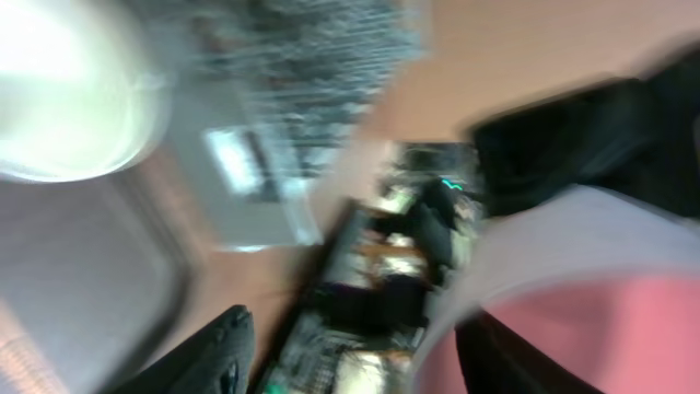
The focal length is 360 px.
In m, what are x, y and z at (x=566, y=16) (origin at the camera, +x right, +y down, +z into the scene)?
(0.404, -0.342, 0.666)

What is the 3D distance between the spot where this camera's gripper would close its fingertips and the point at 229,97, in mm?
177

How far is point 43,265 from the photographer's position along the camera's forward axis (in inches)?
7.92

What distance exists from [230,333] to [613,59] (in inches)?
34.49

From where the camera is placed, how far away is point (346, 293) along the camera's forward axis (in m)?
0.460

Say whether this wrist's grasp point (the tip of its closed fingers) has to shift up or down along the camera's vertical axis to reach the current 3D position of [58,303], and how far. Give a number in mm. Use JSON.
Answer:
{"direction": "down", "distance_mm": 29}

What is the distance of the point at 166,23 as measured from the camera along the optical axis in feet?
0.671

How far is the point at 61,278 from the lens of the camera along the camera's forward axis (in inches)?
8.25

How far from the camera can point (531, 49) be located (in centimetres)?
71.9

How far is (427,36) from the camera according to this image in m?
0.757

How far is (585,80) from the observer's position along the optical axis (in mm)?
730

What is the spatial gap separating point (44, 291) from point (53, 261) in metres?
0.017

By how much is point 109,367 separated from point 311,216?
290 millimetres

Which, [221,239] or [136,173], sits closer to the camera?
[136,173]

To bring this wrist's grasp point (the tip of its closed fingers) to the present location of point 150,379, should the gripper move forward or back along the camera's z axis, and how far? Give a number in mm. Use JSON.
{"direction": "back", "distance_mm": 37}

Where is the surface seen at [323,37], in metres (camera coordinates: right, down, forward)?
(-0.038, -0.205, 0.454)

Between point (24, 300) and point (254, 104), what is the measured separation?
168 millimetres

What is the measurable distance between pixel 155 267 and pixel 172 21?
174mm

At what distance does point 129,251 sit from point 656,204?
0.298m

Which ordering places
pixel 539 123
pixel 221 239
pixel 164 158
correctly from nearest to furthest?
pixel 539 123, pixel 164 158, pixel 221 239

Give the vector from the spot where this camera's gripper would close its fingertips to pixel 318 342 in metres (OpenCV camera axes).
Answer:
(-0.045, 0.163, 0.389)

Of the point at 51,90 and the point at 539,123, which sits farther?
the point at 51,90

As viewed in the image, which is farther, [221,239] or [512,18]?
[512,18]

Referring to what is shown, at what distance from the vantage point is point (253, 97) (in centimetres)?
21.8

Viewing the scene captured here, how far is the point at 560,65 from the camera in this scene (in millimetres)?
726

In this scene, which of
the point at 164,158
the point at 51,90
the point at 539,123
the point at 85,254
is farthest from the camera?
the point at 164,158

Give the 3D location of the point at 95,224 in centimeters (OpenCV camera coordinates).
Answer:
(-16.6, 1.8, 22.7)
